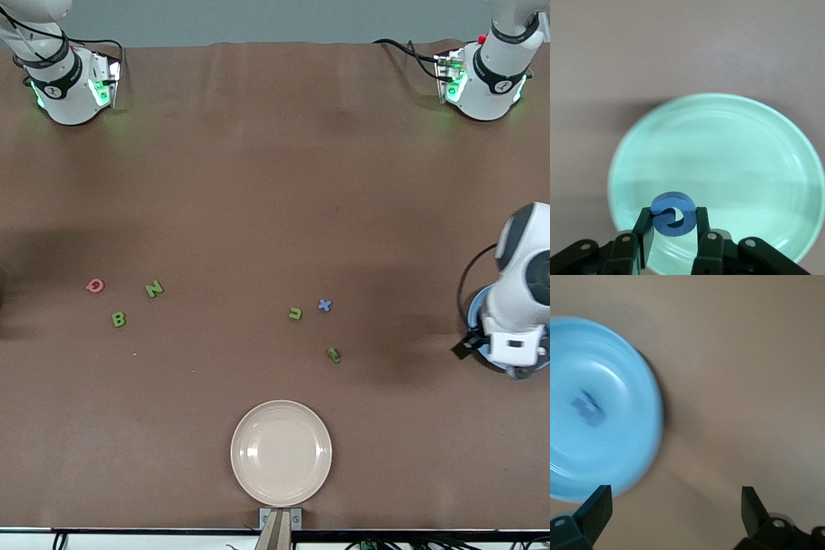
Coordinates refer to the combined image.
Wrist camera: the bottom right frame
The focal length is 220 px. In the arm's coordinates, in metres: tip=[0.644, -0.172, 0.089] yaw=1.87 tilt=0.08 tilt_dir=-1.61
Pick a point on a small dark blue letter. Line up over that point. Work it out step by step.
Small dark blue letter: pixel (588, 408)
Going straight down, the gripper lands at: (687, 463)
Error right in the image ≈ -0.113 m
Error up in the image ≈ 0.066 m
Image right, in the arm's axes = (cos(yaw), sin(yaw)) = (cos(1.87), sin(1.87)) = (-0.295, 0.956)
Image up, in the arm's axes = (-sin(yaw), cos(yaw)) = (-0.956, -0.295)
Move = error right × image right + error up × image up = -0.113 × (-0.295, 0.956) + 0.066 × (-0.956, -0.295) = (-0.030, -0.127) m
Goal = tip + move = (0.644, -0.172) + (-0.030, -0.127) = (0.614, -0.299) m
Distance to move = √((-0.030)² + (-0.127)²) = 0.130 m
Lined up before the move (within 0.02 m)? 0.130 ≥ 0.02, so no
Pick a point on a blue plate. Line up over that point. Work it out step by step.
Blue plate: pixel (557, 447)
Going straight down, the gripper lands at: (687, 463)
Error right in the image ≈ -0.156 m
Error up in the image ≈ 0.019 m
Image right, in the arm's axes = (cos(yaw), sin(yaw)) = (cos(1.87), sin(1.87)) = (-0.295, 0.956)
Image up, in the arm's axes = (-sin(yaw), cos(yaw)) = (-0.956, -0.295)
Move = error right × image right + error up × image up = -0.156 × (-0.295, 0.956) + 0.019 × (-0.956, -0.295) = (0.028, -0.155) m
Goal = tip + move = (0.644, -0.172) + (0.028, -0.155) = (0.672, -0.327) m
Distance to move = √(0.028² + (-0.155)²) = 0.158 m
Lined up before the move (within 0.02 m)? 0.158 ≥ 0.02, so no
